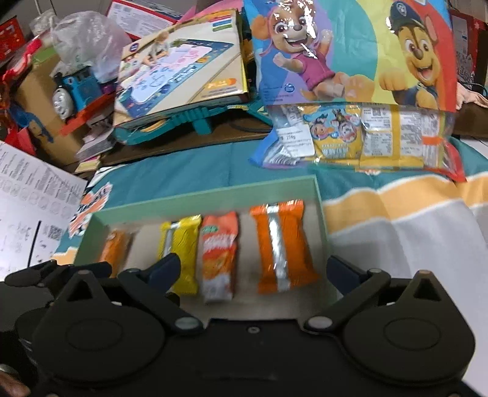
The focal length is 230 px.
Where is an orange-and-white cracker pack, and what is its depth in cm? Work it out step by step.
Location: (218, 256)
Endpoints: (202, 256), (235, 256)
Size in pixels = 235 - 202 = 33 px
Real size ≈ 4.2 cm
Depth = focal length * real size / size in pixels = 230 * 4.2 / 33 = 29.3 cm
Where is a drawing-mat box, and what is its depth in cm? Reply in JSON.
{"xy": [183, 70], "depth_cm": 39.0}
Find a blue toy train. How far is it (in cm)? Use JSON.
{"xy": [76, 89], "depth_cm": 41.3}
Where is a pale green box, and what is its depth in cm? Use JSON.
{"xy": [201, 195], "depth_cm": 29.8}
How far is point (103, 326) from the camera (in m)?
0.046
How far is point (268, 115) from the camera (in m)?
0.409
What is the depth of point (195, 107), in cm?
41.5
